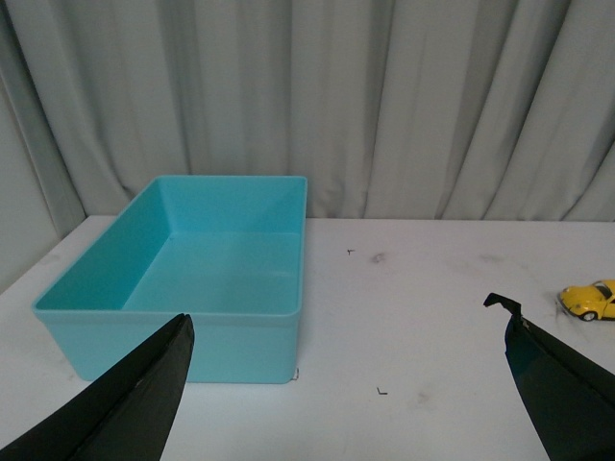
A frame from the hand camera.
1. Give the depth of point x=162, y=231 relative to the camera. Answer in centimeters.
60.0
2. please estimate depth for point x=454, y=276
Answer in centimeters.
55.4
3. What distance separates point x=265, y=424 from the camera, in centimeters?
35.6
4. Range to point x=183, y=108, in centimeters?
56.3
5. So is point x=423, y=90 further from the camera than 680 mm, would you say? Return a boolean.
False
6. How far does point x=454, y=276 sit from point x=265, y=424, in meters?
0.341
